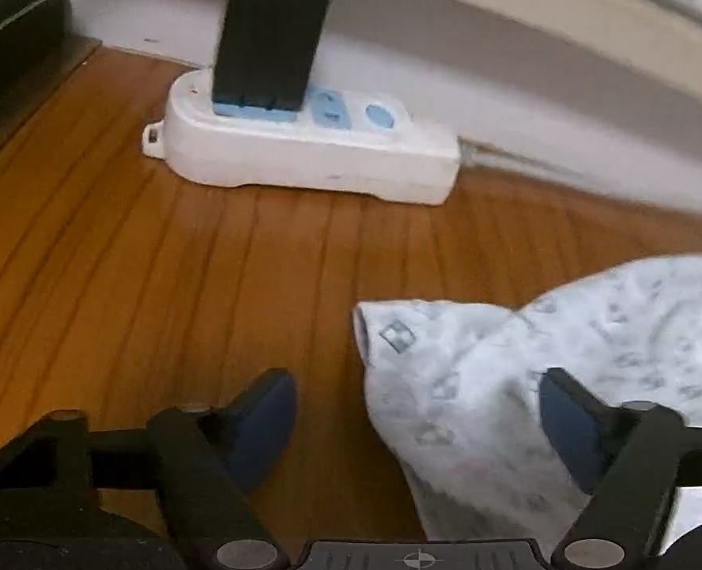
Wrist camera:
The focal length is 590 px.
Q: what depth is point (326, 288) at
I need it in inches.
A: Somewhere near 8.3 in.
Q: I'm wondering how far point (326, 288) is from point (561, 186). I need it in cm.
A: About 16.7 cm, straight-line.
